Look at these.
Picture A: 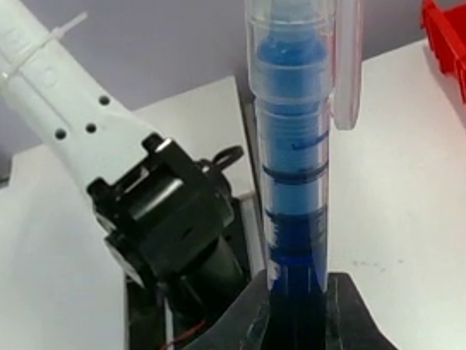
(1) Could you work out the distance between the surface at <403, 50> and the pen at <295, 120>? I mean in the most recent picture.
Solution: Around 0.64 m
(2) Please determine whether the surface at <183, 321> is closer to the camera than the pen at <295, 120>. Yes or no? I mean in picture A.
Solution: No
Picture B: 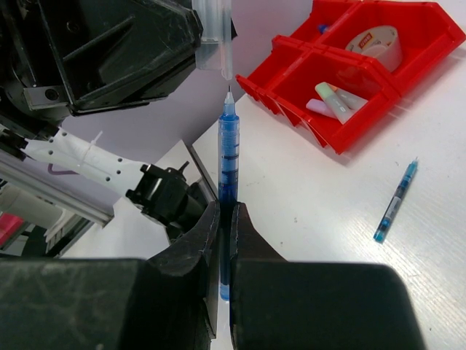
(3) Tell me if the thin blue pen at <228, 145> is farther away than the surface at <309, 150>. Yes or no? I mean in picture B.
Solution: No
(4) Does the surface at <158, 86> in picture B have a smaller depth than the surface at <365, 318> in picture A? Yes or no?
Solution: No
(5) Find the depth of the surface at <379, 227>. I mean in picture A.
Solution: Around 0.54 m
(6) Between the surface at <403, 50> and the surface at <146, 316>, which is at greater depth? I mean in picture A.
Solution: The surface at <403, 50>
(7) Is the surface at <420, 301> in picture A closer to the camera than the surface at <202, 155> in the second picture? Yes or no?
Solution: Yes
